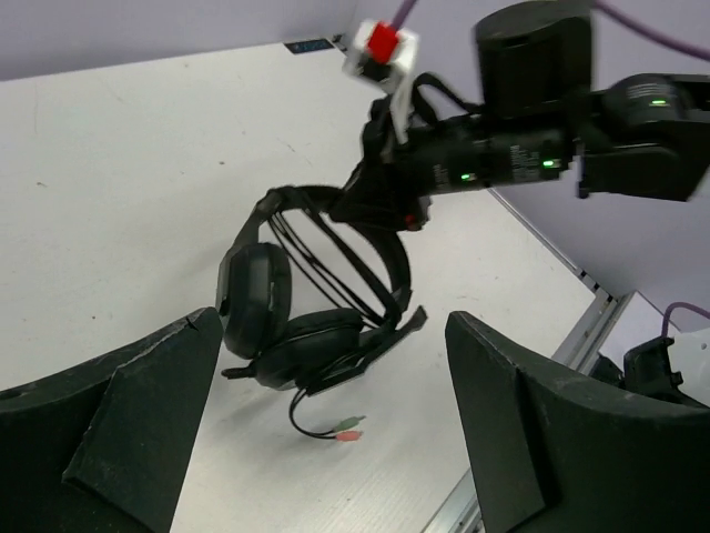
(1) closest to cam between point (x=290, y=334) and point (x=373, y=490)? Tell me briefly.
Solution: I'd say point (x=290, y=334).
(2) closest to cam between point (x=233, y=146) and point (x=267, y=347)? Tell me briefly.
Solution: I'd say point (x=267, y=347).
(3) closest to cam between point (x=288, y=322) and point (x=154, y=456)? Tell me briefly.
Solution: I'd say point (x=154, y=456).
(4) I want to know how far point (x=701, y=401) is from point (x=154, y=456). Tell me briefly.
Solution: 51.1 centimeters or so.
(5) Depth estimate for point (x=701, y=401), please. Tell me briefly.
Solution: About 42.0 centimeters from the camera.
